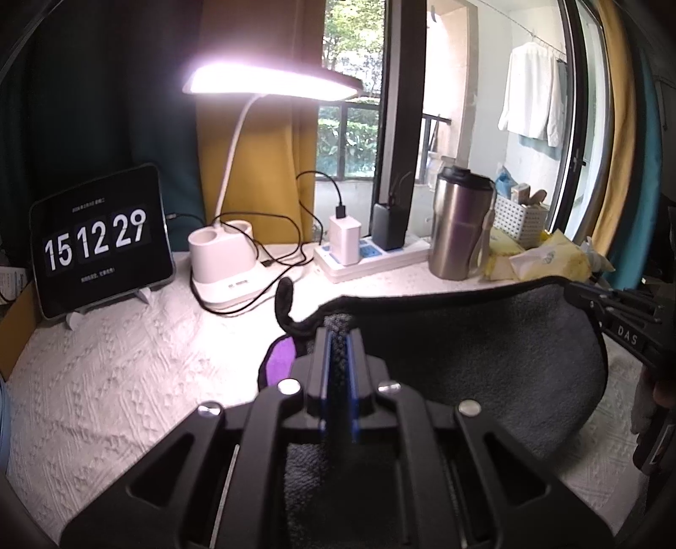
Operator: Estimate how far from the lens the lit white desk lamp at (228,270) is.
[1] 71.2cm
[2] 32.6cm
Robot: 2
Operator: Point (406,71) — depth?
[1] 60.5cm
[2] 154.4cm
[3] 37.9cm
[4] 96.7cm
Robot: 3
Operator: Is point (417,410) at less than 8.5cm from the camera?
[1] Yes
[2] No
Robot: 1
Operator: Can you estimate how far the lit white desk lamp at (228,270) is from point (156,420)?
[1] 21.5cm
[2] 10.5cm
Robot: 1
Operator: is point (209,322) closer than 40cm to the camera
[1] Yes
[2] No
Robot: 1
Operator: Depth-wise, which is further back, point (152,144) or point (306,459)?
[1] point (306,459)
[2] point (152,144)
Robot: 2
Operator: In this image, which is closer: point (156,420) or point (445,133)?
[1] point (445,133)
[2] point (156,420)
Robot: 2
